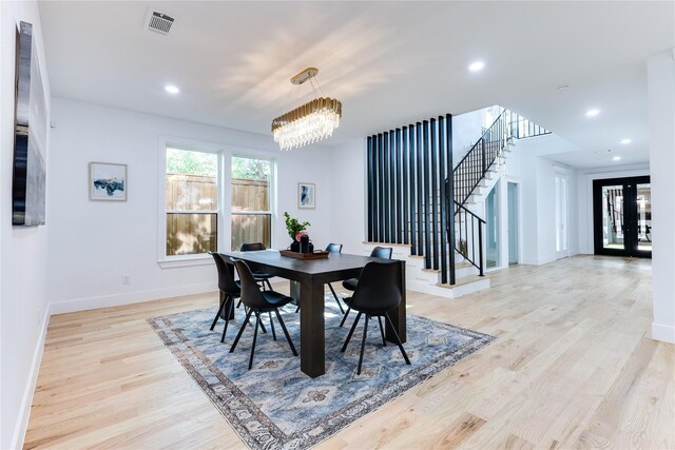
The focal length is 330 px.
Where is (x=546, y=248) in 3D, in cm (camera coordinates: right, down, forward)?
(535, 59, 832)

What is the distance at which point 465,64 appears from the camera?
128 inches

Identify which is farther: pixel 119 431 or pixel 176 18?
pixel 176 18

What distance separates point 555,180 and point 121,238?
32.9 feet

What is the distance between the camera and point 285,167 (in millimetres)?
6148

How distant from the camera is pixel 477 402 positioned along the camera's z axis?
2037mm

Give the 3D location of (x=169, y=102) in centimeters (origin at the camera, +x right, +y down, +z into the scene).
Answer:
(-220, -160, 425)

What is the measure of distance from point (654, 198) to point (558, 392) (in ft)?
7.22

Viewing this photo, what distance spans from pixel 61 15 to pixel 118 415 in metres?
2.89

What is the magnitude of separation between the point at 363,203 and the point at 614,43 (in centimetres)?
407

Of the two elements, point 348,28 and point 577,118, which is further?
point 577,118

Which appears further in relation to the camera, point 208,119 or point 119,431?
point 208,119

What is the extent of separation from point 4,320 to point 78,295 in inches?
134

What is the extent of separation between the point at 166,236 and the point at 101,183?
3.52 ft

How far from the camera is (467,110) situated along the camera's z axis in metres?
4.61

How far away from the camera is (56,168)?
159 inches

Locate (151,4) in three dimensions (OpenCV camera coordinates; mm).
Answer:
(-1349, -1597, 2359)

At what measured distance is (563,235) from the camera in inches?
365

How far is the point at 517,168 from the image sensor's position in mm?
8109

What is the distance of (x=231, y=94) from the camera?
3.98 m

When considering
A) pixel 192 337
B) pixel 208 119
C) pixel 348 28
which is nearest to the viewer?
pixel 348 28

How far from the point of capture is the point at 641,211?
357 inches

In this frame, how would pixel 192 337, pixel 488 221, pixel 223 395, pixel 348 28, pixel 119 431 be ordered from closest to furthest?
pixel 119 431 → pixel 223 395 → pixel 348 28 → pixel 192 337 → pixel 488 221
